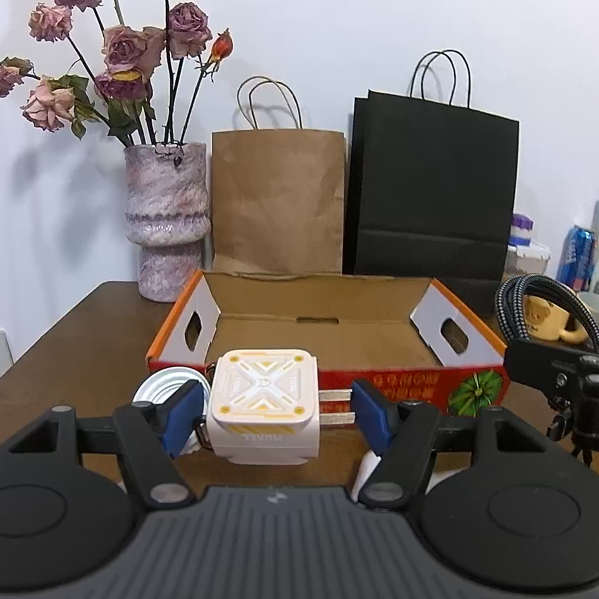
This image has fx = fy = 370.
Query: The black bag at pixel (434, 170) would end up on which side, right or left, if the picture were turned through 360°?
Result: right
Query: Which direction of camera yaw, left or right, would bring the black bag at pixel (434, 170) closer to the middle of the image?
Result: right
